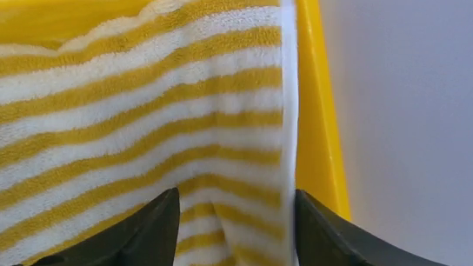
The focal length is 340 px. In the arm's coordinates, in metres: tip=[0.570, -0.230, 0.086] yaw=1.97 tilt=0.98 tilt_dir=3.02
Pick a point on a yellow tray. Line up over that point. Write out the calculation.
Yellow tray: pixel (43, 3)
Spot straight below the gripper: (189, 185)
Gap right in the image ≈ -0.070 m
Gap up in the image ≈ 0.070 m
Image right, in the arm's axes = (cos(yaw), sin(yaw)) = (cos(1.97), sin(1.97)) = (-0.389, 0.921)
Image up, in the arm's axes = (-sin(yaw), cos(yaw)) = (-0.921, -0.389)
Move = gap right × image right + gap up × image up = -0.070 × (-0.389, 0.921) + 0.070 × (-0.921, -0.389) = (-0.037, -0.092) m
Goal = tip + move = (0.570, -0.230) + (-0.037, -0.092) = (0.533, -0.322) m
Distance to move = √((-0.037)² + (-0.092)²) = 0.099 m
Already lined up (within 0.02 m)? 0.099 ≥ 0.02, so no
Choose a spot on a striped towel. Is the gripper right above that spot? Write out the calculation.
Striped towel: pixel (176, 94)
Spot straight below the gripper: (189, 185)
Gap right in the image ≈ -0.012 m
Gap up in the image ≈ 0.046 m
Image right, in the arm's axes = (cos(yaw), sin(yaw)) = (cos(1.97), sin(1.97)) = (-0.389, 0.921)
Image up, in the arm's axes = (-sin(yaw), cos(yaw)) = (-0.921, -0.389)
Move = gap right × image right + gap up × image up = -0.012 × (-0.389, 0.921) + 0.046 × (-0.921, -0.389) = (-0.038, -0.029) m
Goal = tip + move = (0.570, -0.230) + (-0.038, -0.029) = (0.532, -0.259) m
Distance to move = √((-0.038)² + (-0.029)²) = 0.048 m
Lined up (within 0.02 m)? 0.048 ≥ 0.02, so no
